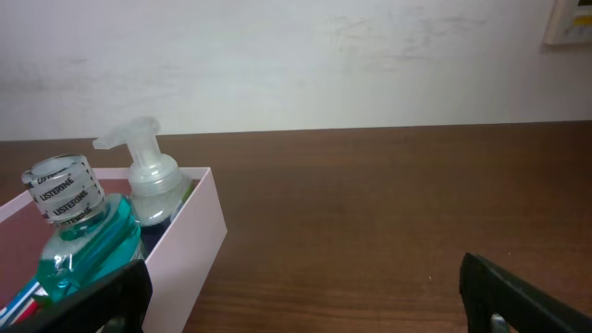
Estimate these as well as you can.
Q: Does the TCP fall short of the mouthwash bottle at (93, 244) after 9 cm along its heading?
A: no
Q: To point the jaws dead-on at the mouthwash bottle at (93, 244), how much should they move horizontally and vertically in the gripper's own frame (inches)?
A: To line the gripper up with the mouthwash bottle at (93, 244) in its own frame, it should move 4.7 in left and 1.8 in down.
